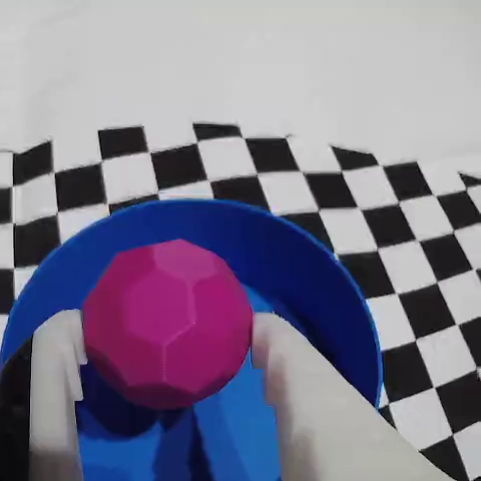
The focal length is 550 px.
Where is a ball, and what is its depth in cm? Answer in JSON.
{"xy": [167, 321], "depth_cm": 10.7}
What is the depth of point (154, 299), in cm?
10.9
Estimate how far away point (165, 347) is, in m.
0.10
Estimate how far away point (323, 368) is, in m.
0.09
